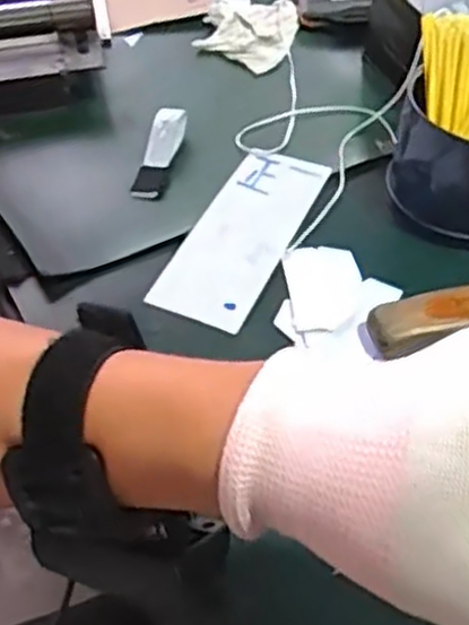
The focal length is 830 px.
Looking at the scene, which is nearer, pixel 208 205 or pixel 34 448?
pixel 34 448

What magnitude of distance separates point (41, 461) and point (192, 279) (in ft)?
0.754

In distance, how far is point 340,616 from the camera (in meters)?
0.356

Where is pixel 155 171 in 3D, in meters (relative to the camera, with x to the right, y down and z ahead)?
(-0.053, -0.094, 0.545)

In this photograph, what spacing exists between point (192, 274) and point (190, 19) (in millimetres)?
298

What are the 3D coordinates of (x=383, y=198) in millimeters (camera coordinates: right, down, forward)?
(96, -74, 531)

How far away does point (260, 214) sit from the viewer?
0.520 meters

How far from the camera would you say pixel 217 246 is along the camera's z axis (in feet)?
1.629

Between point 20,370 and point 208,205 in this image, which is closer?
point 20,370

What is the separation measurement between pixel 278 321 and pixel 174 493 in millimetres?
226

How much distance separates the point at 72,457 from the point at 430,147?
333 millimetres

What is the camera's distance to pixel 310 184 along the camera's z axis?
1.763 ft

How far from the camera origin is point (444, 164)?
19.57 inches

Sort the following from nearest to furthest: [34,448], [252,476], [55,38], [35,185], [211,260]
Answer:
1. [252,476]
2. [34,448]
3. [211,260]
4. [35,185]
5. [55,38]

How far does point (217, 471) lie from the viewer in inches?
9.28

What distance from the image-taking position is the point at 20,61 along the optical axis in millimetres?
616

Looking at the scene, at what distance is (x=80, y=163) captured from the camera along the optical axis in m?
0.568

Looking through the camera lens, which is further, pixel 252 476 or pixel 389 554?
pixel 252 476

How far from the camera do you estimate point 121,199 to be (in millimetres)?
540

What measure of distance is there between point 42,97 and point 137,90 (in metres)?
0.071

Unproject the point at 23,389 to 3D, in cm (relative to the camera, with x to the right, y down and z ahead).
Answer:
(-6.8, 2.4, 26.5)

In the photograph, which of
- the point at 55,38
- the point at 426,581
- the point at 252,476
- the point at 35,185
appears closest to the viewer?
the point at 426,581

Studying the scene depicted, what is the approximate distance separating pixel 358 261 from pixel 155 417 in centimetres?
29.0
